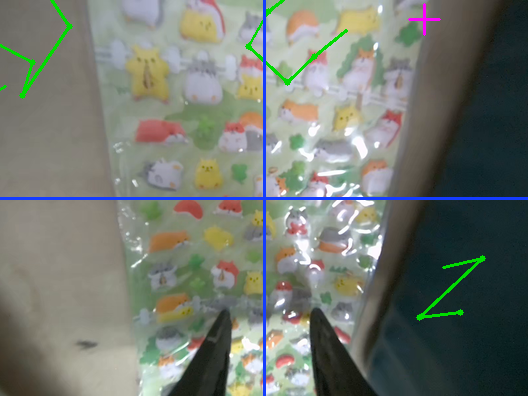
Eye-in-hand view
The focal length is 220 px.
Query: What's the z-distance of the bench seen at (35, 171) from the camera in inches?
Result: around 2.7 inches
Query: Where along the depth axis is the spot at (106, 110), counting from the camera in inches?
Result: around 2.6 inches
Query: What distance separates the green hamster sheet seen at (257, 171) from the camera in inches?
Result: around 3.0 inches
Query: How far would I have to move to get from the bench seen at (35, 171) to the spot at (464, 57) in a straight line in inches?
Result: around 5.7 inches
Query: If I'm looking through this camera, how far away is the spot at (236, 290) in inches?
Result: around 3.6 inches
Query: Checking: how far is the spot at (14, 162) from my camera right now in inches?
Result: around 2.6 inches
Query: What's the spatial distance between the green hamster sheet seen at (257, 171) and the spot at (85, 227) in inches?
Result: around 2.3 inches
